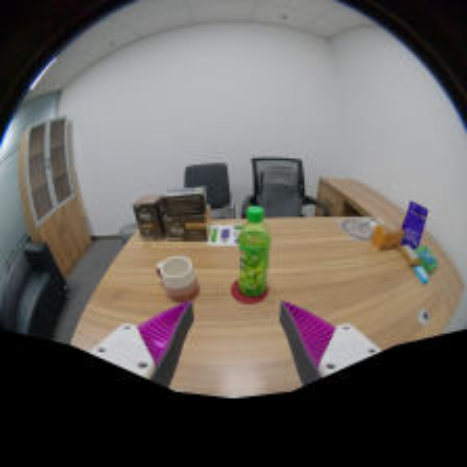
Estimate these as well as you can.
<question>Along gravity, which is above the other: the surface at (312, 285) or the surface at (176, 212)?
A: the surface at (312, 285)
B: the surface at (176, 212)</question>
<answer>B</answer>
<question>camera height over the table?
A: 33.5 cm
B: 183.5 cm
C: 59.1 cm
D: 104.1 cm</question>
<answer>A</answer>
